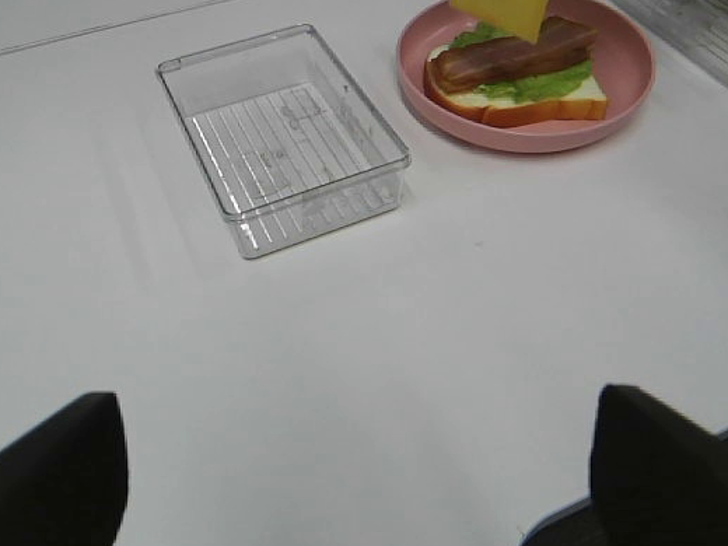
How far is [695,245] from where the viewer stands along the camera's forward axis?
47.0 centimetres

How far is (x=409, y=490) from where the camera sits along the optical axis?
36.6 centimetres

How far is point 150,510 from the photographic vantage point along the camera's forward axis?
1.188 ft

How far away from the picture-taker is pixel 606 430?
0.115m

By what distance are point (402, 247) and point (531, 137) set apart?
13.2 centimetres

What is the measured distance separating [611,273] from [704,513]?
15.25 inches

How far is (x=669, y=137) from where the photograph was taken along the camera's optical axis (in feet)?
1.779

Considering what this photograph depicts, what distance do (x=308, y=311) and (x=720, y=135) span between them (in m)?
0.354

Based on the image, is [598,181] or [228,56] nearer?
[598,181]

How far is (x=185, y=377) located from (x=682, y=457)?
354 millimetres

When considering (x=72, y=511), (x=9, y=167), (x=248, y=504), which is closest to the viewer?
(x=72, y=511)

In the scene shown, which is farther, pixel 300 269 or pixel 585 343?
pixel 300 269

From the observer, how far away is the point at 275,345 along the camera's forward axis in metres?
0.426

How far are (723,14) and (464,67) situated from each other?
0.695 feet

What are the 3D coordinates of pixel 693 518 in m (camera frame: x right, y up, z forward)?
(0.043, -0.032, 0.092)

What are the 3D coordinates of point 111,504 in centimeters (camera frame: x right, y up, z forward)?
(-4.1, -3.7, 11.3)

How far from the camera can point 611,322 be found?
431 mm

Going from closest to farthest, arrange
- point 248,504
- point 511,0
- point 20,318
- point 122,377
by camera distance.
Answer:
point 248,504 < point 122,377 < point 20,318 < point 511,0

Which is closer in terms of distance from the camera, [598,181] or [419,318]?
[419,318]

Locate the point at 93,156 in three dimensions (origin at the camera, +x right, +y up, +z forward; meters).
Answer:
(-0.213, 0.092, 0.543)

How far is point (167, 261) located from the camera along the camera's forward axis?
0.472 metres

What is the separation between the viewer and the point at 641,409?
0.107 m

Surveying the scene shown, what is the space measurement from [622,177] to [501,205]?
0.095 m
